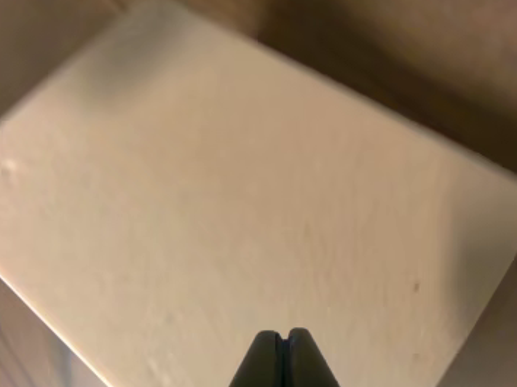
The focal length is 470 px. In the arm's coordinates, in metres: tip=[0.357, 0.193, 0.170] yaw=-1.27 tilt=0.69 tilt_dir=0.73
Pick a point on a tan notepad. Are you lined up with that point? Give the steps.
Tan notepad: at (198, 201)
Where the gripper would land if lowered vertically: (345, 334)
Offset right in the image ≈ -0.055 m
Offset up in the image ≈ 0.048 m
Image right, in the arm's axes = (cos(yaw), sin(yaw)) = (cos(-1.27), sin(-1.27)) = (0.296, -0.955)
Image up, in the arm's axes = (-sin(yaw), cos(yaw)) = (0.955, 0.296)
Move = offset right × image right + offset up × image up = -0.055 × (0.296, -0.955) + 0.048 × (0.955, 0.296) = (0.030, 0.067) m
Goal = tip + move = (0.357, 0.193) + (0.030, 0.067) = (0.387, 0.260) m
Distance to move = √(0.030² + 0.067²) = 0.073 m
Lined up (within 0.02 m)? 0.073 ≥ 0.02, so no
